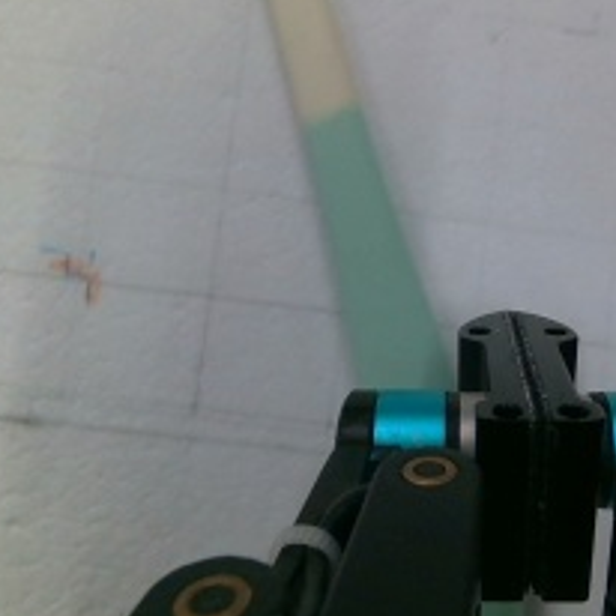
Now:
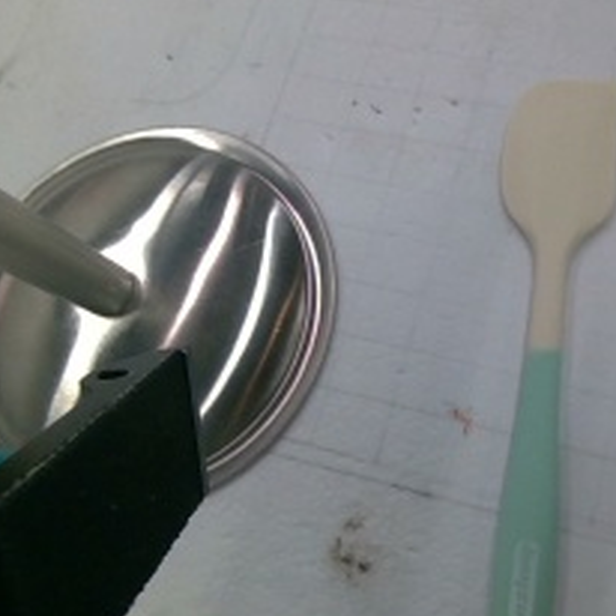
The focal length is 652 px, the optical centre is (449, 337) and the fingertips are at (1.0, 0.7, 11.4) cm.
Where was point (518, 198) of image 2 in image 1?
out of view
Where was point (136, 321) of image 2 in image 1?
out of view
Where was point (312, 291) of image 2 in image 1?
out of view
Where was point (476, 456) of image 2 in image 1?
[114, 339]
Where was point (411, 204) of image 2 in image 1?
out of view
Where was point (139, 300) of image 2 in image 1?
out of view
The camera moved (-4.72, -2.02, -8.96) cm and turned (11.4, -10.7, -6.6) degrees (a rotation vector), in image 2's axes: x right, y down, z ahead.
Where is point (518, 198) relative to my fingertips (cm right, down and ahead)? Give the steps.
Same point in image 1: out of view, so can't triangulate
Depth ≈ 23.3 cm
Right of the camera = (x − centre x) × depth ÷ focal length = (518 − 449) × 23.3 ÷ 652 = 2.5 cm
Down from the camera = (y − centre y) × depth ÷ focal length = (198 − 337) × 23.3 ÷ 652 = -5.0 cm
From the fingertips = (right, down, depth) − fingertips = (2.5, -5.0, 23.3) − (1.0, 0.7, 11.4) = (1.5, -5.7, 11.9) cm
Would the fingertips close on that exact spot? no
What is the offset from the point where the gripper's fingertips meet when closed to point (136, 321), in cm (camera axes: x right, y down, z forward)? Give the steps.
Same point in image 1: out of view, so can't triangulate
Depth ≈ 22.5 cm
Right of the camera = (x − centre x) × depth ÷ focal length = (136 − 449) × 22.5 ÷ 652 = -10.8 cm
Down from the camera = (y − centre y) × depth ÷ focal length = (321 − 337) × 22.5 ÷ 652 = -0.6 cm
From the fingertips = (right, down, depth) − fingertips = (-10.8, -0.6, 22.5) − (1.0, 0.7, 11.4) = (-11.8, -1.3, 11.1) cm
Would the fingertips close on that exact spot? no
